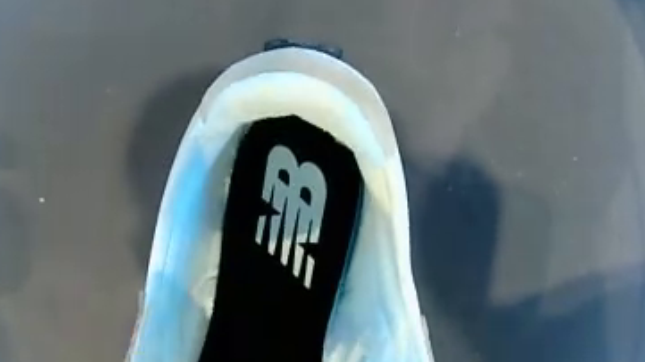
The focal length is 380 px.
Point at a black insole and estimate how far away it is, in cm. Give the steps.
Pixel: (293, 204)
Opposite edges: (218, 281), (337, 294)
Apparent size = √((337 - 218)² + (294 - 281)²) = 120 px
Actual size ≈ 5.3 cm
Depth = focal length × actual size / apparent size = 380 × 5.3 / 120 = 16.8 cm
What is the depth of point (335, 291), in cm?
16.1
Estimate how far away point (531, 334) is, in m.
0.218
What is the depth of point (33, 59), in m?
0.194
